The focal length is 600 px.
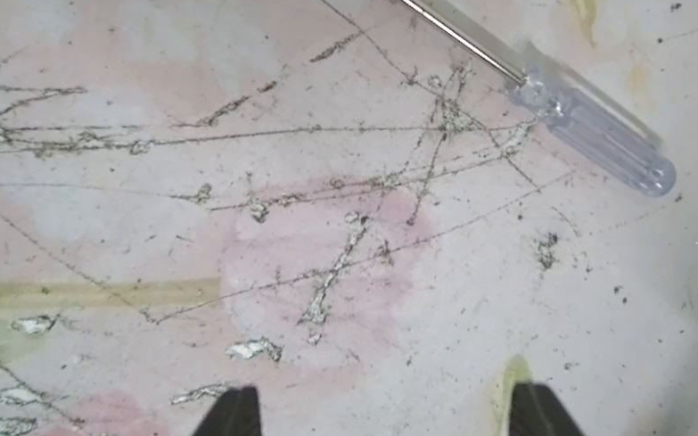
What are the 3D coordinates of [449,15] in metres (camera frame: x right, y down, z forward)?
(0.034, -0.064, 0.191)

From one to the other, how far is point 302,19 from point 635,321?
0.18 m

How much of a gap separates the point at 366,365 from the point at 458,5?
0.399ft

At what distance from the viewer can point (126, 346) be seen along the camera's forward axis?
20.0 cm

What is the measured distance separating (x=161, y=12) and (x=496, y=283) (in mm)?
146

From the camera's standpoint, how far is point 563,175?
0.22 meters

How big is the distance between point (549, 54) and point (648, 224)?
8.2cm

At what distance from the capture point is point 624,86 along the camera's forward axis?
0.22 meters

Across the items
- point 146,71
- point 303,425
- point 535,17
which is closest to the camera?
point 146,71

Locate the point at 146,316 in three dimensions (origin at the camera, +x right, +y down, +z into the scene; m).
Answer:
(-0.062, 0.026, 0.199)

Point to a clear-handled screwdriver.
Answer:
(587,119)

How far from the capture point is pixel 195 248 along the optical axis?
0.20 meters

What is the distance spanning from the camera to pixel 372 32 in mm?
187

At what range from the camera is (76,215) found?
7.23 inches

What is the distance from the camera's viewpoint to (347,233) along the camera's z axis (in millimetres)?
207

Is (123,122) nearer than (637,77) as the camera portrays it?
Yes

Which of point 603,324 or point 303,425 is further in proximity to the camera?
point 603,324

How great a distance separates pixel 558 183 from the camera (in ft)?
0.73
